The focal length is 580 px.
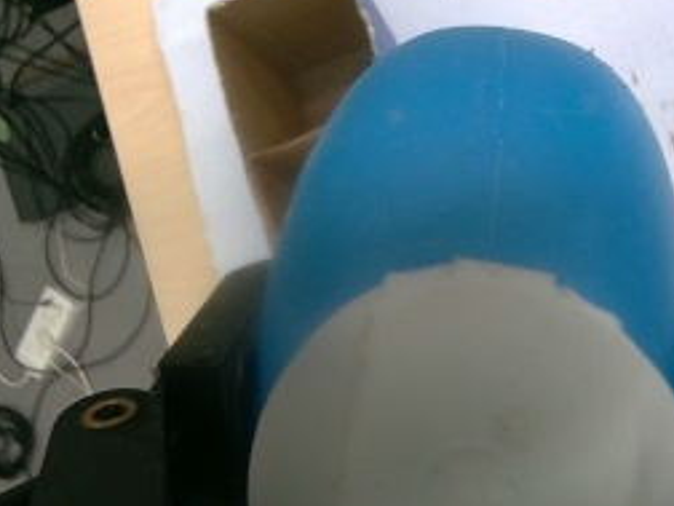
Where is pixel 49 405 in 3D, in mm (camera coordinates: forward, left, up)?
(1473, 700, -374)

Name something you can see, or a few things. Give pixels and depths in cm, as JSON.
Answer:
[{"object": "white cap", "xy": [474, 435], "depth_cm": 5.4}]

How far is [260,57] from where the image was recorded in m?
0.45

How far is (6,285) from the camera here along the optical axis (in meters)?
1.49

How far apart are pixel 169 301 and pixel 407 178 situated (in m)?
0.57

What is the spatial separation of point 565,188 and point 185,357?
0.170 feet

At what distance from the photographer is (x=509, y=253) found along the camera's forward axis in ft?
0.22

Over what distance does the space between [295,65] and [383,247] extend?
1.489 ft

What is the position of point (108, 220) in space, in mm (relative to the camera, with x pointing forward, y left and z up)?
(1387, 524, 73)

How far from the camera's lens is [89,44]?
619 mm

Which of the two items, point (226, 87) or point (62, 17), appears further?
point (62, 17)

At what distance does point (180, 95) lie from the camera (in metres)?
0.58

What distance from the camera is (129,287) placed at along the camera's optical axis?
1387 mm

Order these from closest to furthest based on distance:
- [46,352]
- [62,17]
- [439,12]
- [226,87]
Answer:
[226,87]
[439,12]
[62,17]
[46,352]

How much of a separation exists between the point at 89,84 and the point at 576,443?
1.47 metres

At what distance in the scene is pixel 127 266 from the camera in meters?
1.38

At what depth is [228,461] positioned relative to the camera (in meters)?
0.07

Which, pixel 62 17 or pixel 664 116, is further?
pixel 62 17
